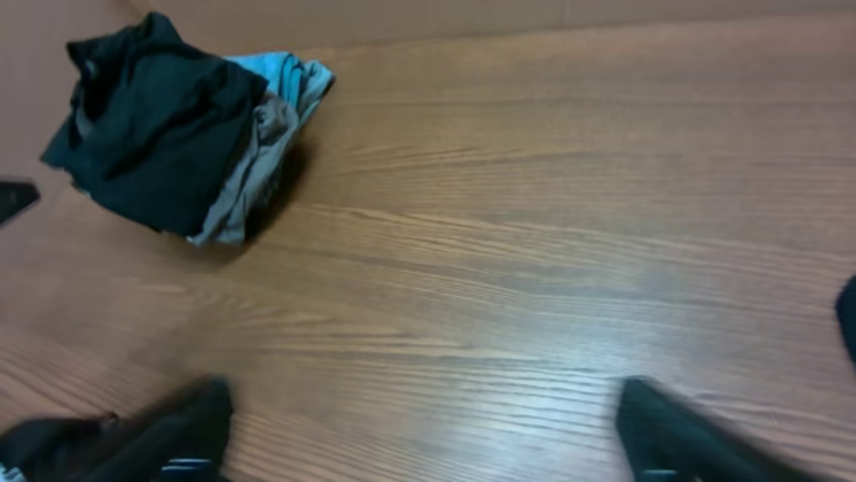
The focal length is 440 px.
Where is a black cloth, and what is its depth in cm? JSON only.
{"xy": [150, 138], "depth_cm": 54.9}
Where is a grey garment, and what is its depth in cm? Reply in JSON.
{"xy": [245, 193], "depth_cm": 59.8}
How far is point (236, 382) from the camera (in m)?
0.551
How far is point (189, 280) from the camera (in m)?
0.663
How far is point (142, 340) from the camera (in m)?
0.629
